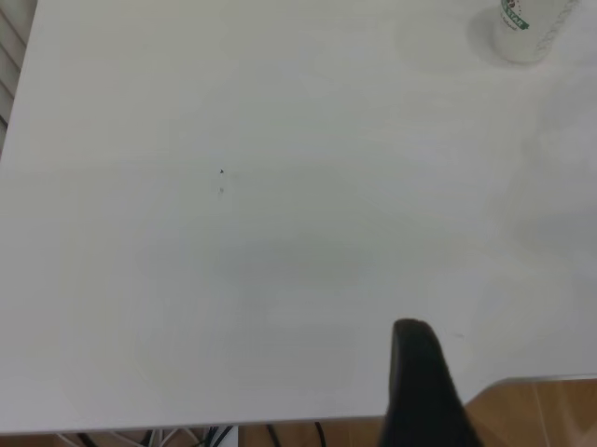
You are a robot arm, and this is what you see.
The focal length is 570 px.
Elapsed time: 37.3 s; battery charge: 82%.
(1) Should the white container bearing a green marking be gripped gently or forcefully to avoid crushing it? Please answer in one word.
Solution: Gently
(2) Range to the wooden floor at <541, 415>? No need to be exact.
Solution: about 125cm
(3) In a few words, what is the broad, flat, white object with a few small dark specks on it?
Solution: A white table
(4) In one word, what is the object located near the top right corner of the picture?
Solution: Cup
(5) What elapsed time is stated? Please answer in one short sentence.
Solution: The stated elapsed time is 37.3 s.
